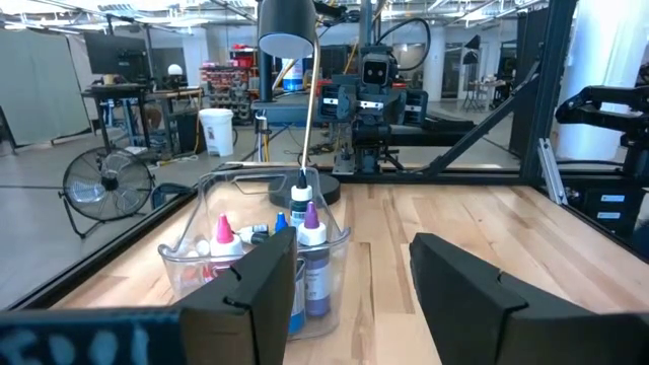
### Estimate the distance from the camera to the spot at pixel column 231, row 98. (in m)
It's about 3.93 m away.

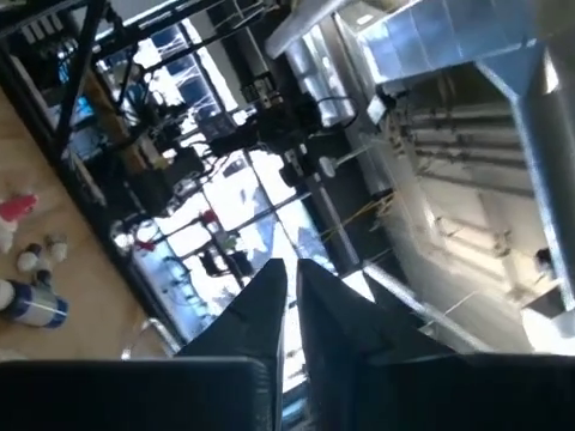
### Estimate the distance from the camera to the spot at pixel column 540, row 31. (in m)
It's about 1.66 m away.

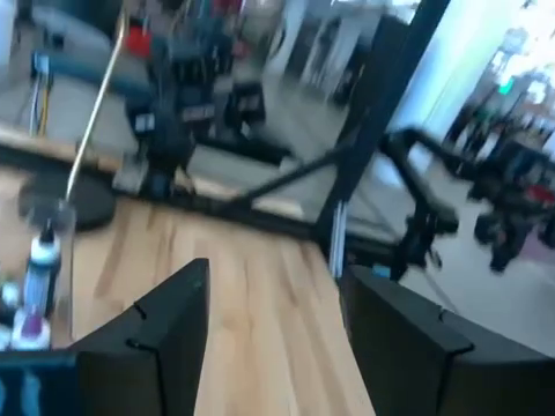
### Estimate the distance from the camera to the spot at pixel column 54, row 178. (in m)
It's about 0.61 m away.

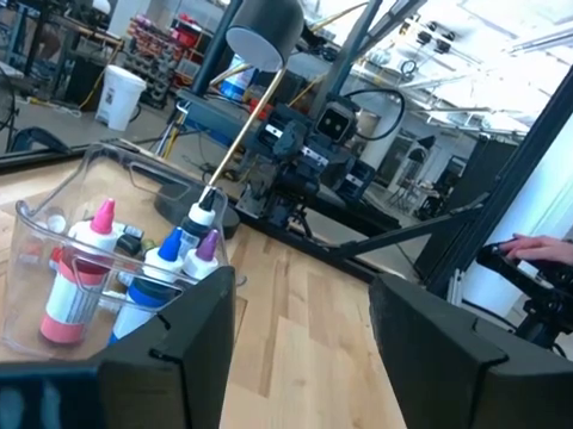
### Estimate the distance from the camera to the spot at pixel column 509, row 69. (in m)
It's about 3.28 m away.

